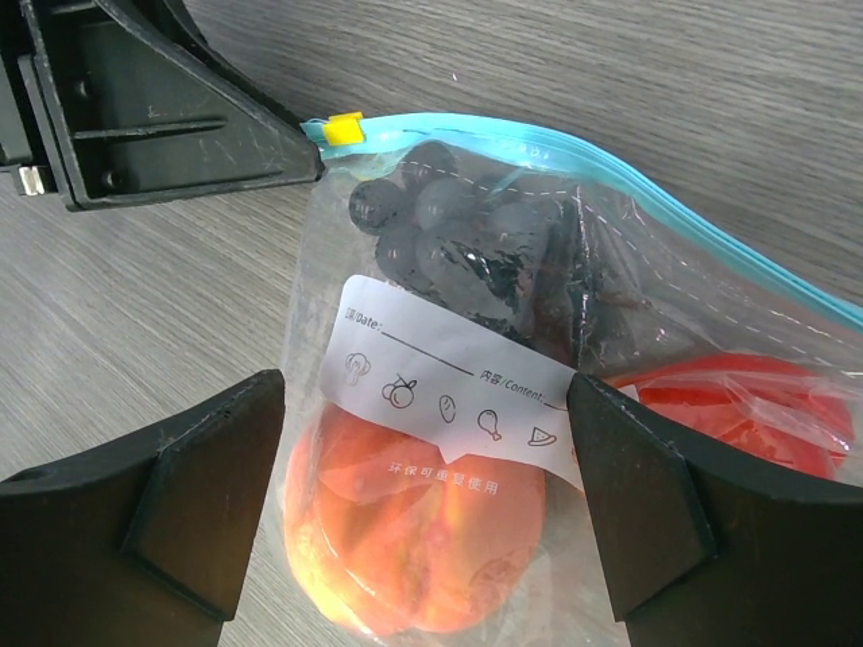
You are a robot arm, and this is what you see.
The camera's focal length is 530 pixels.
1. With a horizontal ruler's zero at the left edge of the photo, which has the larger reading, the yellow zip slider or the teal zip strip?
the teal zip strip
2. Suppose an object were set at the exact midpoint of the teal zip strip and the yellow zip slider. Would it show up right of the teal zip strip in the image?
no
